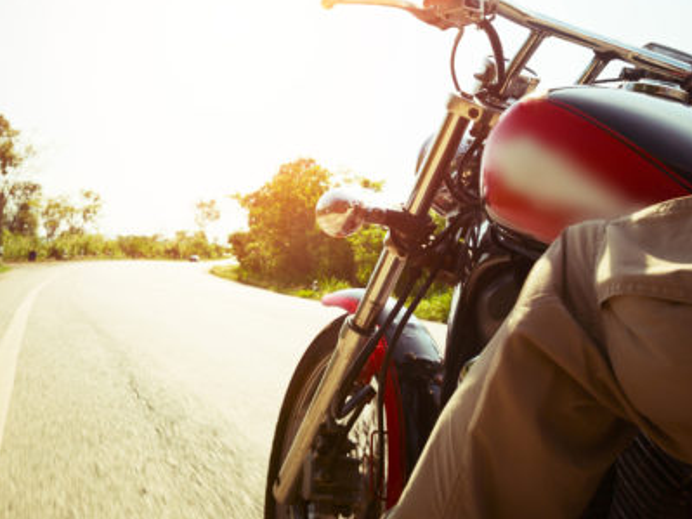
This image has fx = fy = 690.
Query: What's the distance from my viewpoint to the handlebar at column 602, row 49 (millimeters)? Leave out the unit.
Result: 980
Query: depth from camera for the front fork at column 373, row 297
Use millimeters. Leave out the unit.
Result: 969
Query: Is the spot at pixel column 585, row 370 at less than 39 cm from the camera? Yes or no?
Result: No
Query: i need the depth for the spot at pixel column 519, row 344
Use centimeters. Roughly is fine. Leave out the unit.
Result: 59
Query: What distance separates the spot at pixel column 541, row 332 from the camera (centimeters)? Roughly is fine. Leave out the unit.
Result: 58
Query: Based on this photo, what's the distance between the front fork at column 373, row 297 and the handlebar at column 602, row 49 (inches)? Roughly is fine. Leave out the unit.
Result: 19
